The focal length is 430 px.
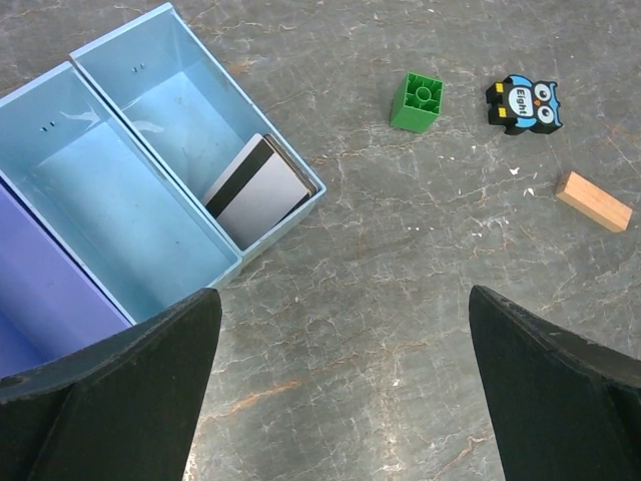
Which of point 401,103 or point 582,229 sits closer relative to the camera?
point 401,103

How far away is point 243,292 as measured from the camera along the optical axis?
346 millimetres

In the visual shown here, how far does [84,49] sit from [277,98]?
0.148m

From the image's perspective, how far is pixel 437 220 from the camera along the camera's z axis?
382 mm

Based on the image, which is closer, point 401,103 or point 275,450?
point 275,450

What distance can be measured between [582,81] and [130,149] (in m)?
0.442

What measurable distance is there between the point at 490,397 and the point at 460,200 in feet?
0.946

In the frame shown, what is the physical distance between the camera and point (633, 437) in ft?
0.196

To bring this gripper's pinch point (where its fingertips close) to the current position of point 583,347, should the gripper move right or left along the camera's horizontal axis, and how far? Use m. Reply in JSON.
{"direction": "right", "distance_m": 0.047}

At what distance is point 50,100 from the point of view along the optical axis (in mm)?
291

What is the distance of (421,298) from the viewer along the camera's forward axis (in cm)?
36.7

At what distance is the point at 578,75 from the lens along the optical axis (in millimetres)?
435

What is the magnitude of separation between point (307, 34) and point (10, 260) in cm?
30.0

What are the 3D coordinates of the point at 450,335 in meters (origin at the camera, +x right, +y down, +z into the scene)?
(0.112, 0.081, 0.365)

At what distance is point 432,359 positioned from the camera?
0.359 metres

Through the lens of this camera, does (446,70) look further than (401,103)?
Yes

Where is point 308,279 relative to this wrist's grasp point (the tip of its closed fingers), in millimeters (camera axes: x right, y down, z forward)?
(-17, 12, 206)

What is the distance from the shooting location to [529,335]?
96mm

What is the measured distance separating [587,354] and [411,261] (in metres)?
0.289

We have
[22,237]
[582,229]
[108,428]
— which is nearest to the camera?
[108,428]

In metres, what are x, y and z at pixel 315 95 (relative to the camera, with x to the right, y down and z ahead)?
(-0.003, -0.128, 0.385)

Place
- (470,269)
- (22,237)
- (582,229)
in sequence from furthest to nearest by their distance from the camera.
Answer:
1. (582,229)
2. (470,269)
3. (22,237)

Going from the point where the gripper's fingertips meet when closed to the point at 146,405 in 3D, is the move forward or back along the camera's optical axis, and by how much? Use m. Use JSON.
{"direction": "back", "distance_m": 0.053}

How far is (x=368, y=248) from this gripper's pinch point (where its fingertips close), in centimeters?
22.1

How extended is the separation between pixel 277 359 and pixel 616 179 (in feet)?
1.238

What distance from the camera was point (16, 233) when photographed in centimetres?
32.5

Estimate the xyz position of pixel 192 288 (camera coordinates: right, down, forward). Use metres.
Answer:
(-0.097, 0.036, 0.337)
